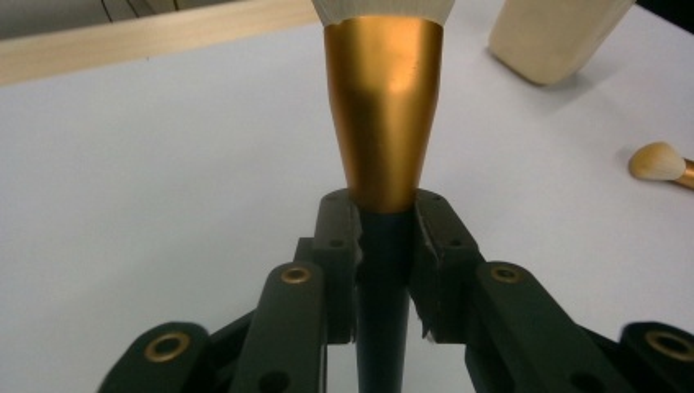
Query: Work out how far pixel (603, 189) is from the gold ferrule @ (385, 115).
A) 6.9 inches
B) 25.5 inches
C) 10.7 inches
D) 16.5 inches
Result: C) 10.7 inches
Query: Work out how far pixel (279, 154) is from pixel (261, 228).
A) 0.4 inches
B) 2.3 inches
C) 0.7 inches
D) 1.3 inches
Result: B) 2.3 inches
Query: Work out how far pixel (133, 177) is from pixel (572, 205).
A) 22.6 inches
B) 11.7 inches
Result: B) 11.7 inches
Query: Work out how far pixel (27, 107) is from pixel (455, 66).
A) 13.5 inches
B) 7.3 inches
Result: A) 13.5 inches
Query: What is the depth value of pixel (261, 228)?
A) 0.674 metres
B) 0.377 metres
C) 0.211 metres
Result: C) 0.211 metres
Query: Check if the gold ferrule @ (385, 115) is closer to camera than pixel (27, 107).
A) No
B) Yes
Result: B) Yes
